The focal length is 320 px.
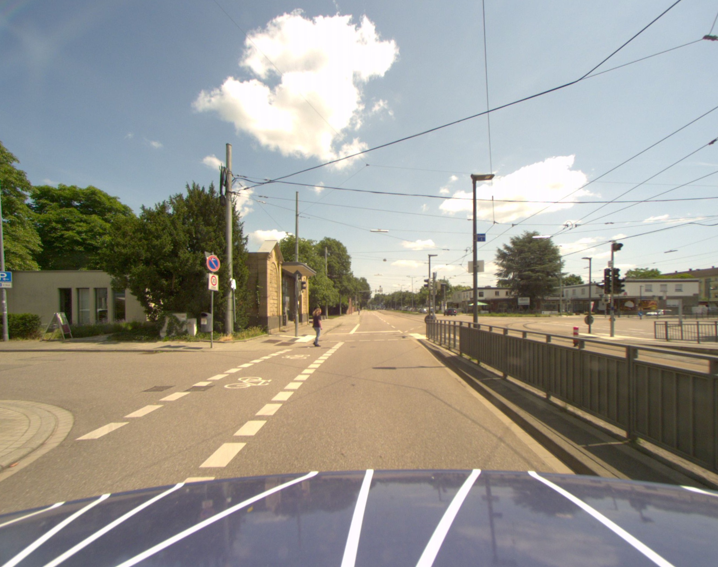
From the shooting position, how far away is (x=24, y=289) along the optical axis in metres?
18.7

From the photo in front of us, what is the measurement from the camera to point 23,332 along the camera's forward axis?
13702mm

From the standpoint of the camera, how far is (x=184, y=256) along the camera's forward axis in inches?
538

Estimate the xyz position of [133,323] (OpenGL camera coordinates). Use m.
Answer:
(-12.09, -2.23, -17.31)

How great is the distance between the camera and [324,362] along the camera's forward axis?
9202 mm

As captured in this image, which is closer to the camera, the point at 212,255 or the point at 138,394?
the point at 138,394

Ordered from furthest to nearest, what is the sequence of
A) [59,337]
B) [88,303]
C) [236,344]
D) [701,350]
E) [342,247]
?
[342,247] → [88,303] → [59,337] → [236,344] → [701,350]

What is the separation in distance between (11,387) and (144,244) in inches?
307

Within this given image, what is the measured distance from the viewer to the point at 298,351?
39.8 feet

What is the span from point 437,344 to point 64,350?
42.7 feet

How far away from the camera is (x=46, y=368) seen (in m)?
8.32

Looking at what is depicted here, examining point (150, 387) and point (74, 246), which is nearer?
point (150, 387)

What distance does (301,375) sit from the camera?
7465 millimetres

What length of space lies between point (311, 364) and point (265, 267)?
9.51 meters

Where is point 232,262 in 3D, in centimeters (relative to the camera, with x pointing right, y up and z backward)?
(-596, 93, -1538)

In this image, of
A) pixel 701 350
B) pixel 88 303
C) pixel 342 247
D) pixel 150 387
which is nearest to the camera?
pixel 150 387

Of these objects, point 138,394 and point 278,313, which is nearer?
point 138,394

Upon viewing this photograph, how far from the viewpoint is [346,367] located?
8385 millimetres

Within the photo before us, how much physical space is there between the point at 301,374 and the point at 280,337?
10227mm

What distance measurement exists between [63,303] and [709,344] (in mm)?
30050

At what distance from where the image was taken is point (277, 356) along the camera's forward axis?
34.6 feet

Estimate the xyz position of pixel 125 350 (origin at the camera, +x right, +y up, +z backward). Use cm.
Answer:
(-843, -245, -1159)

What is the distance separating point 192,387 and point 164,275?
10014 millimetres
